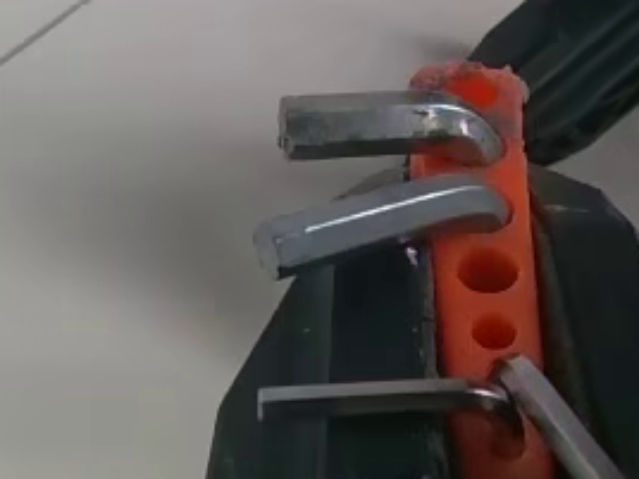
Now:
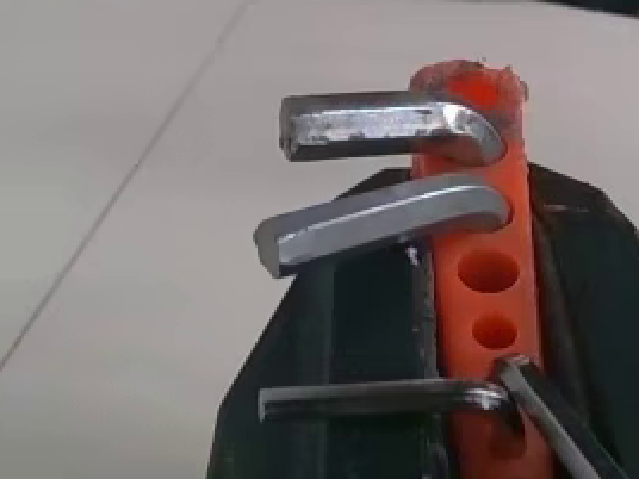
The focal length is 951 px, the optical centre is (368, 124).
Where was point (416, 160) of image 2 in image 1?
on the gripper
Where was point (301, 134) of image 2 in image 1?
moved
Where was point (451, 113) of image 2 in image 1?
moved
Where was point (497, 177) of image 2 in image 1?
on the gripper
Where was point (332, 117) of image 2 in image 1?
moved
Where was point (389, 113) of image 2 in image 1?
moved
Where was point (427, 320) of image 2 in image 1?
on the gripper
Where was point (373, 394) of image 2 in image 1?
on the gripper
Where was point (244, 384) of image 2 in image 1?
on the gripper
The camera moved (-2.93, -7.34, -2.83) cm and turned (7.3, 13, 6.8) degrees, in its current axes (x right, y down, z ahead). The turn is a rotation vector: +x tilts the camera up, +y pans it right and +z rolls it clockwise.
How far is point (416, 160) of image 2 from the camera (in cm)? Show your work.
In image 1: it moves with the camera, so can't triangulate
Depth ≈ 8.0 cm
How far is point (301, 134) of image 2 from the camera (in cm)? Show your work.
In image 1: it moved, so can't triangulate
Depth ≈ 7.2 cm
